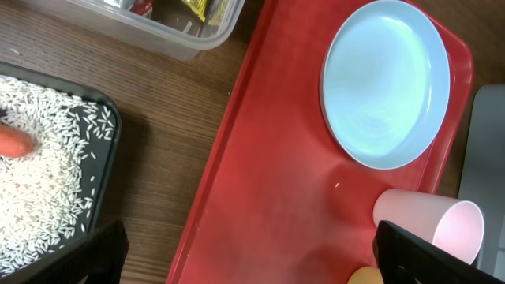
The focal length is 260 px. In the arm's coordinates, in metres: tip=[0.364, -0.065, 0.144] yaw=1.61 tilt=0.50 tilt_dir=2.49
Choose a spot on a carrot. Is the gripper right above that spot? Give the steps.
Carrot: at (16, 142)
Going straight down, the gripper lands at: (196, 165)
Gap right in the image ≈ -0.127 m
Gap up in the image ≈ 0.025 m
Image right, in the arm's axes = (cos(yaw), sin(yaw)) = (cos(1.61), sin(1.61)) = (-0.039, 0.999)
Image up, in the arm's axes = (-sin(yaw), cos(yaw)) = (-0.999, -0.039)
Move = gap right * image right + gap up * image up = -0.127 * (-0.039, 0.999) + 0.025 * (-0.999, -0.039) = (-0.020, -0.128) m
Goal = tip + move = (0.364, -0.065) + (-0.020, -0.128) = (0.344, -0.193) m
Distance to move = sqrt((-0.020)^2 + (-0.128)^2) = 0.130 m
Lined up (within 0.02 m)? 0.130 >= 0.02, so no
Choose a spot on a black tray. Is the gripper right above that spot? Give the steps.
Black tray: at (97, 168)
Going straight down, the gripper lands at: (196, 165)
Gap right in the image ≈ -0.082 m
Gap up in the image ≈ 0.002 m
Image right, in the arm's axes = (cos(yaw), sin(yaw)) = (cos(1.61), sin(1.61)) = (-0.039, 0.999)
Image up, in the arm's axes = (-sin(yaw), cos(yaw)) = (-0.999, -0.039)
Move = gap right * image right + gap up * image up = -0.082 * (-0.039, 0.999) + 0.002 * (-0.999, -0.039) = (0.001, -0.082) m
Goal = tip + move = (0.364, -0.065) + (0.001, -0.082) = (0.365, -0.147) m
Distance to move = sqrt(0.001^2 + (-0.082)^2) = 0.082 m
Lined up (within 0.02 m)? 0.082 >= 0.02, so no
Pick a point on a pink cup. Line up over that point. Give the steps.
Pink cup: at (444, 219)
Going straight down, the gripper lands at: (196, 165)
Gap right in the image ≈ 0.218 m
Gap up in the image ≈ -0.048 m
Image right, in the arm's axes = (cos(yaw), sin(yaw)) = (cos(1.61), sin(1.61)) = (-0.039, 0.999)
Image up, in the arm's axes = (-sin(yaw), cos(yaw)) = (-0.999, -0.039)
Move = gap right * image right + gap up * image up = 0.218 * (-0.039, 0.999) + (-0.048) * (-0.999, -0.039) = (0.039, 0.220) m
Goal = tip + move = (0.364, -0.065) + (0.039, 0.220) = (0.403, 0.155) m
Distance to move = sqrt(0.039^2 + 0.220^2) = 0.223 m
Already lined up (within 0.02 m)? 0.223 >= 0.02, so no
